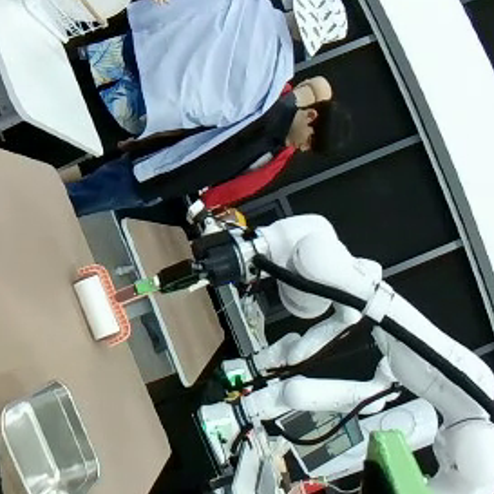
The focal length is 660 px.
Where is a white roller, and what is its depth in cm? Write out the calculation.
Pixel: (91, 292)
Opposite edges: (85, 278), (108, 335)
Apparent size = sqrt((108 - 85)^2 + (335 - 278)^2) = 61 px
Real size: about 10.0 cm
Depth = focal length * real size / apparent size = 660 * 10.0 / 61 = 108.2 cm
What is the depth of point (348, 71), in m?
4.21
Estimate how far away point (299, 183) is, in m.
4.34
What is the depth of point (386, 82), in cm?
416.7
